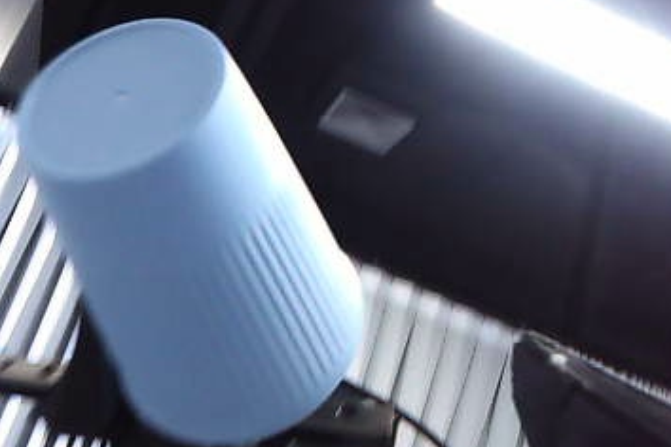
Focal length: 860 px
> How far must I translate sideways so my jaws align with the blue ribbed cup (inches)?
0.1 in left
> How far is the blue ribbed cup beyond where the jaws currently end, along the gripper axis (inches)?
Roughly 3.7 in
